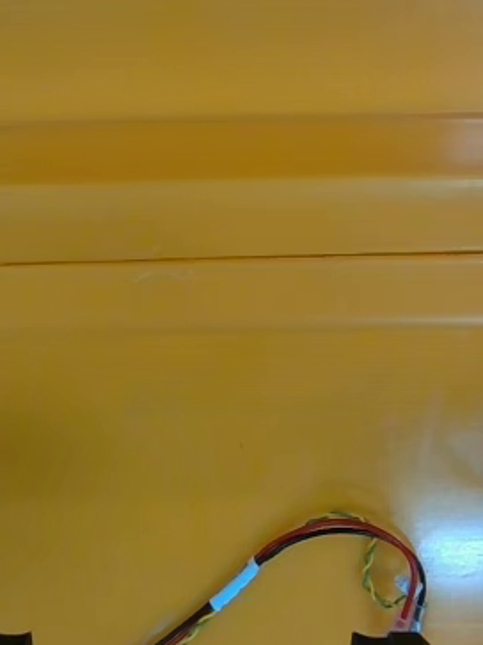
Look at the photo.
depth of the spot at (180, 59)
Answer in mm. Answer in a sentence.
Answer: Along the camera's viewing axis, the spot at (180, 59) is 179 millimeters out.
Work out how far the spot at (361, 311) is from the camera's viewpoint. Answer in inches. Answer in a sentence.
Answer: The estimated depth of the spot at (361, 311) from the camera is 5.5 inches.
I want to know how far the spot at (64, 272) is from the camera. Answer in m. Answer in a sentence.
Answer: Along the camera's viewing axis, the spot at (64, 272) is 0.132 meters out.
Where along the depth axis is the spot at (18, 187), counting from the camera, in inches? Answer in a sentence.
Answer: In camera coordinates, the spot at (18, 187) has a depth of 5.0 inches.
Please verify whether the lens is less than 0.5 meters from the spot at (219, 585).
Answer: yep
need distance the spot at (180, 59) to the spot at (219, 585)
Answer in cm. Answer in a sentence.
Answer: A string stretched from the spot at (180, 59) to the spot at (219, 585) would measure 17.0 centimeters.
